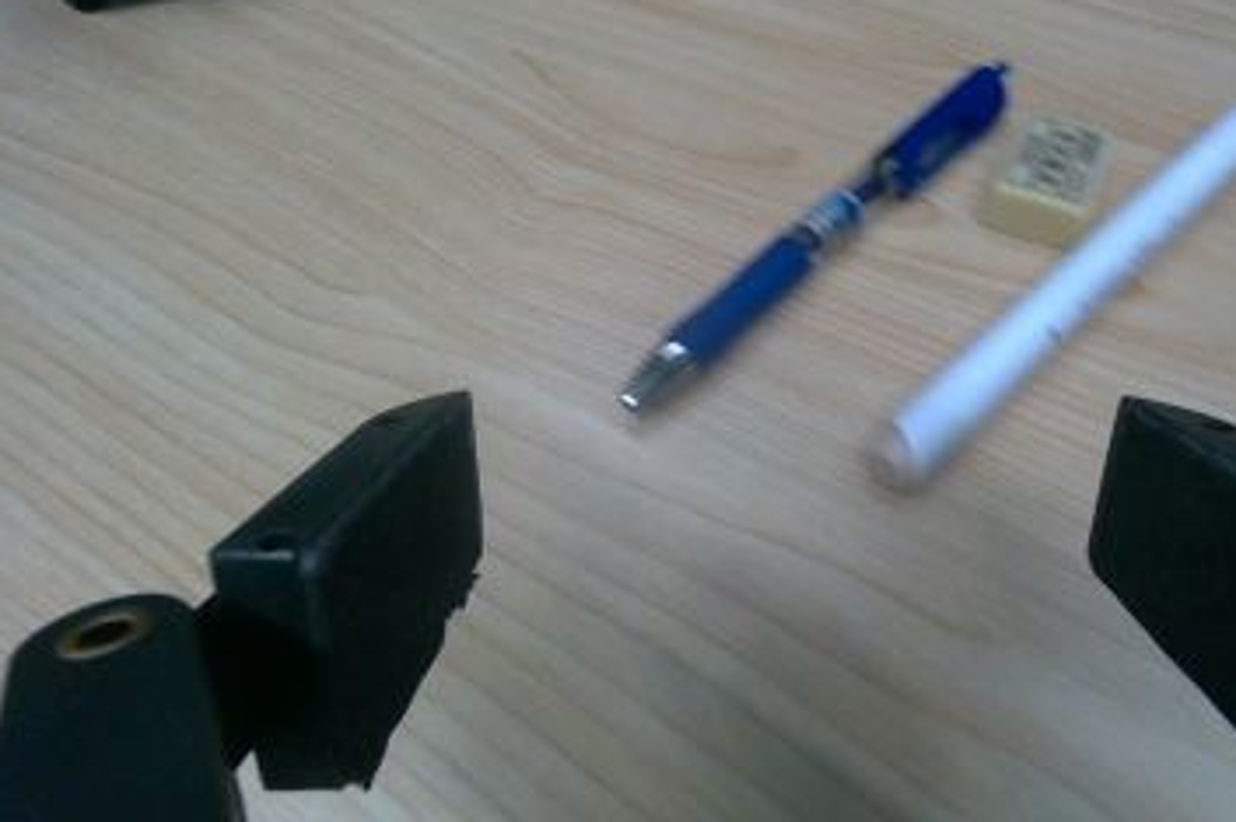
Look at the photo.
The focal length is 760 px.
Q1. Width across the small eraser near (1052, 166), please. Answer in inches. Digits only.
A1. 0.9

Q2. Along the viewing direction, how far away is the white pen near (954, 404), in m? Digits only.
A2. 0.147

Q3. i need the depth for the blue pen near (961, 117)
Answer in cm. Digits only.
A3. 19.7

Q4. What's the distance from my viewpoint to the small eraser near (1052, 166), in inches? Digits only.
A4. 7.1

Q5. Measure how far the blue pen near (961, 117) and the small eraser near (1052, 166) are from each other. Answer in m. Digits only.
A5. 0.029

